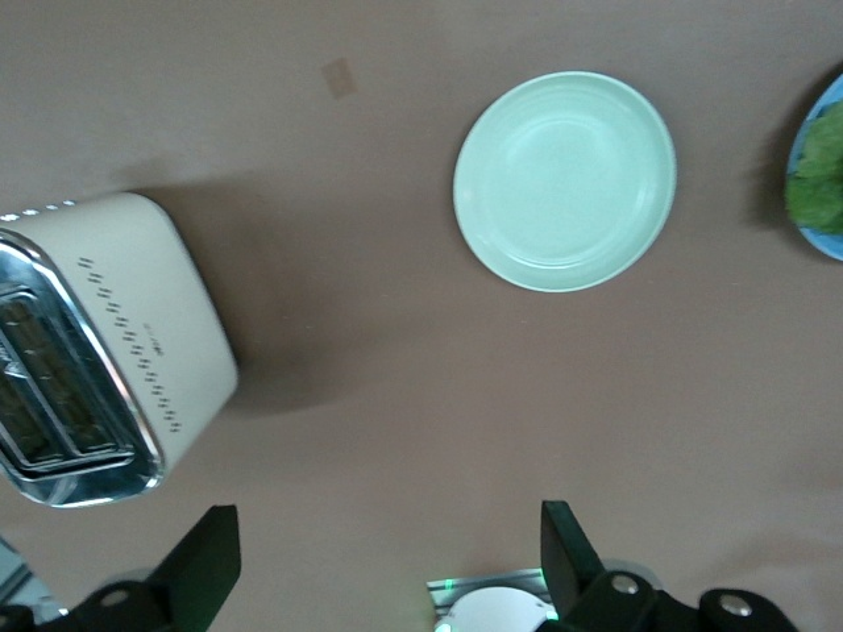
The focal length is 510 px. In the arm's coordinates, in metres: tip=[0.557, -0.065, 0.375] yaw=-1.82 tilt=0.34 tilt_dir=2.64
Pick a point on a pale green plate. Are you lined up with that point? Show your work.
Pale green plate: at (567, 174)
Going straight down, the gripper lands at: (447, 229)
Error right in the image ≈ 0.114 m
Error up in the image ≈ 0.054 m
Image right, in the arm's axes = (cos(yaw), sin(yaw)) = (cos(-1.82), sin(-1.82)) = (-0.247, -0.969)
Image up, in the arm's axes = (-sin(yaw), cos(yaw)) = (0.969, -0.247)
Move = error right × image right + error up × image up = 0.114 × (-0.247, -0.969) + 0.054 × (0.969, -0.247) = (0.024, -0.124) m
Target = tip + move = (0.557, -0.065) + (0.024, -0.124) = (0.581, -0.189) m
Distance to move = √(0.024² + (-0.124)²) = 0.126 m
Lined up (within 0.02 m)? 0.126 ≥ 0.02, so no
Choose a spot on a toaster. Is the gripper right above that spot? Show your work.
Toaster: at (119, 365)
Going straight down, the gripper lands at: (447, 229)
Error right in the image ≈ -0.255 m
Error up in the image ≈ -0.067 m
Image right, in the arm's axes = (cos(yaw), sin(yaw)) = (cos(-1.82), sin(-1.82)) = (-0.247, -0.969)
Image up, in the arm's axes = (-sin(yaw), cos(yaw)) = (0.969, -0.247)
Move = error right × image right + error up × image up = -0.255 × (-0.247, -0.969) + (-0.067) × (0.969, -0.247) = (-0.002, 0.264) m
Target = tip + move = (0.557, -0.065) + (-0.002, 0.264) = (0.555, 0.199) m
Distance to move = √((-0.002)² + 0.264²) = 0.264 m
Lined up (within 0.02 m)? 0.264 ≥ 0.02, so no
